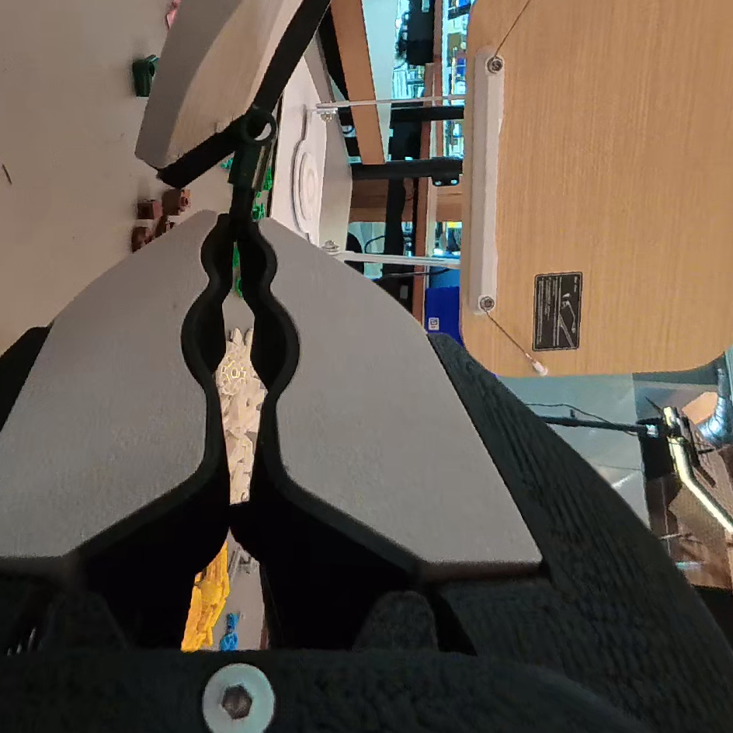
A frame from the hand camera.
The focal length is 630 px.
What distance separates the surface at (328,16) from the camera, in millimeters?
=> 629
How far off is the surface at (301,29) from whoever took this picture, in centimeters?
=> 12.9
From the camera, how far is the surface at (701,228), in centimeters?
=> 56.7
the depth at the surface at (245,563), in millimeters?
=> 465
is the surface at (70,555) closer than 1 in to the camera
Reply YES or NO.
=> NO
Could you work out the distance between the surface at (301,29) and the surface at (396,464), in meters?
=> 0.101
